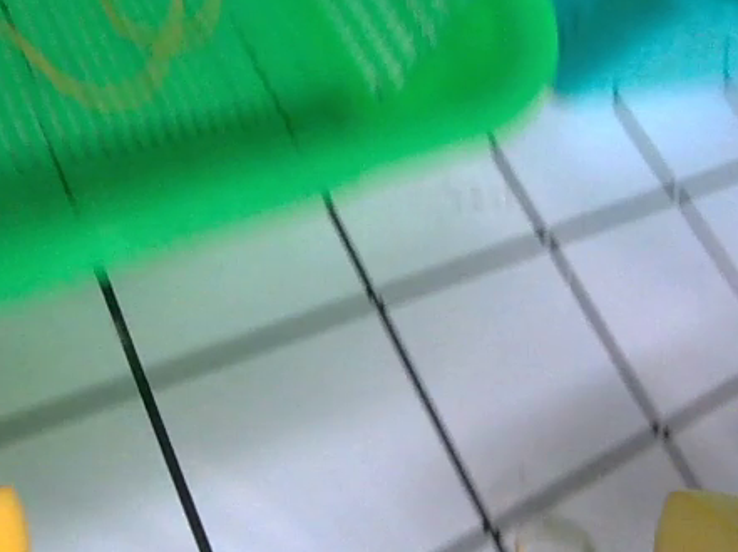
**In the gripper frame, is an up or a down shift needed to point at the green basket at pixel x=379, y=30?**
up

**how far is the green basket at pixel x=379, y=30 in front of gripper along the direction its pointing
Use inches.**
9.4 in

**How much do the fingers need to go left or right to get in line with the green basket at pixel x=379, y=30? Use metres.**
0.019 m right

